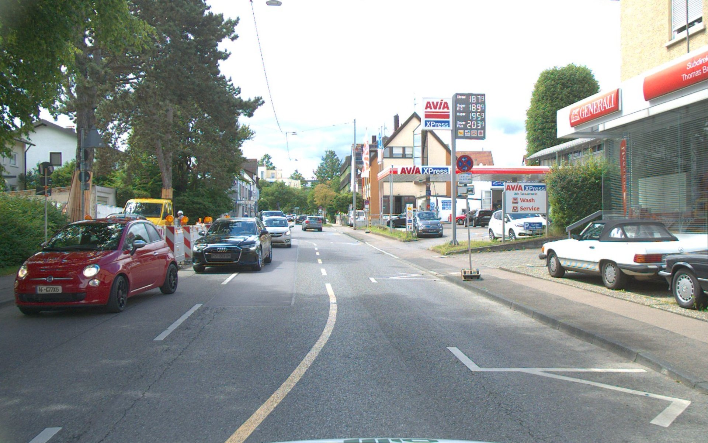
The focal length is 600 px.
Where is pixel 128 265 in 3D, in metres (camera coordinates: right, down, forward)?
(-3.89, 0.77, 9.99)

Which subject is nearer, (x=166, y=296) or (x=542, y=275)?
(x=166, y=296)

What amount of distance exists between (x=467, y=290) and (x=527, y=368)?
6.79 m

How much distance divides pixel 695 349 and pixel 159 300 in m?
8.56

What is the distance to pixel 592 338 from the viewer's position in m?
7.80

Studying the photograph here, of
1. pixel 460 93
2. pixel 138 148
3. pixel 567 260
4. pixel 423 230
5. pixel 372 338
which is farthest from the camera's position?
pixel 138 148

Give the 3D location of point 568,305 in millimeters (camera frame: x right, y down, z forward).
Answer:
(3506, 1395, 9991)

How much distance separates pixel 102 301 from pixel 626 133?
1340 cm

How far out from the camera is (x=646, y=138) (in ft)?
51.0

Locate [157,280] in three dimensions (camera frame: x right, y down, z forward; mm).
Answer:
(-3821, 1118, 11229)

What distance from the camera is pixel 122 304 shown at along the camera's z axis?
972 centimetres

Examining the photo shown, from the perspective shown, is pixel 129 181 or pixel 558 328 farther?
pixel 129 181

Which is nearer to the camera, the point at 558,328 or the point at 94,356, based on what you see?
the point at 94,356

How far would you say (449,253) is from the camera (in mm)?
23987

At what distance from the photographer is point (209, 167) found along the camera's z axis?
148 feet

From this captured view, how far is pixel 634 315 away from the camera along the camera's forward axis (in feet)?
28.9

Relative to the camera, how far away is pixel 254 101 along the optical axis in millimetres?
28758

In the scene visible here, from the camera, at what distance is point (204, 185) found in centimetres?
5225

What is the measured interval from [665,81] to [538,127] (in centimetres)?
6372

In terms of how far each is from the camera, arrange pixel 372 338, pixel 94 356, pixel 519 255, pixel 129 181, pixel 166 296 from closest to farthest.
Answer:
1. pixel 94 356
2. pixel 372 338
3. pixel 166 296
4. pixel 519 255
5. pixel 129 181

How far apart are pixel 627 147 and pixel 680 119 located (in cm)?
127

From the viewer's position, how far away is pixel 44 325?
846cm

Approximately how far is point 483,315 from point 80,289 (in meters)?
6.34
